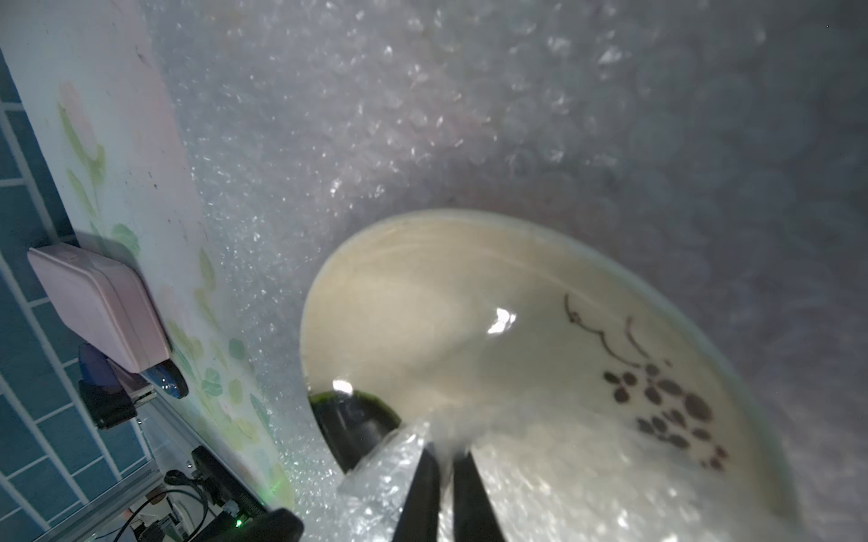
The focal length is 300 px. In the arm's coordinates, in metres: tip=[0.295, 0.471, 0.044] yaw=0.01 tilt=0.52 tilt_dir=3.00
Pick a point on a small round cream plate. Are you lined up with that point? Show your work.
Small round cream plate: at (446, 319)
Going straight down, the gripper lands at: (478, 399)
Error right in the image ≈ -0.006 m
Error up in the image ≈ 0.038 m
Image right, in the arm's axes = (cos(yaw), sin(yaw)) = (cos(0.01), sin(0.01)) = (1.000, 0.010)
Image up, in the arm's axes = (-sin(yaw), cos(yaw)) = (-0.010, 1.000)
Move = error right · image right + error up · image up = -0.006 · (1.000, 0.010) + 0.038 · (-0.010, 1.000) = (-0.006, 0.038) m
New position = tip + move = (0.295, 0.471) + (-0.006, 0.038) = (0.289, 0.509) m
Length of the move = √((-0.006)² + 0.038²) = 0.038 m
Lined up (within 0.02 m)? 0.038 ≥ 0.02, so no
